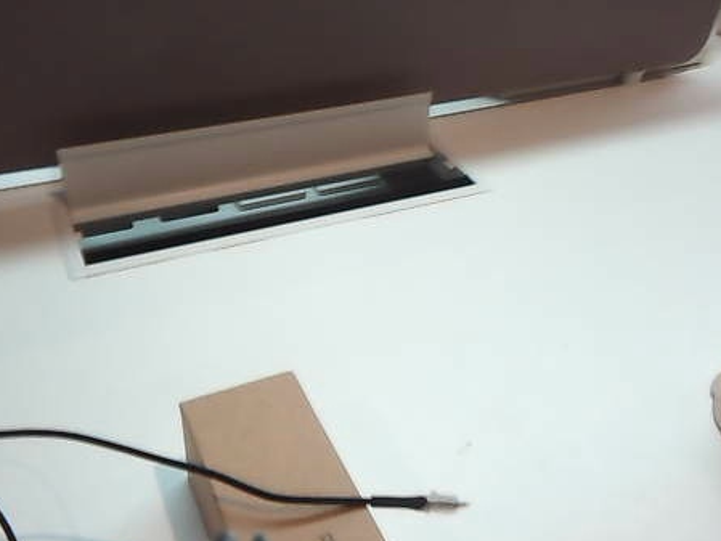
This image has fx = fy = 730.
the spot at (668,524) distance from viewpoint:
43 centimeters.
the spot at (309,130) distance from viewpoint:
71 centimeters.
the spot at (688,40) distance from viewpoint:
93 centimeters.
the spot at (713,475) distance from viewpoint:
46 centimeters.
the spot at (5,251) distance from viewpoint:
59 centimeters.
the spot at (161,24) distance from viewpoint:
61 centimeters.
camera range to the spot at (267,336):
53 centimeters.
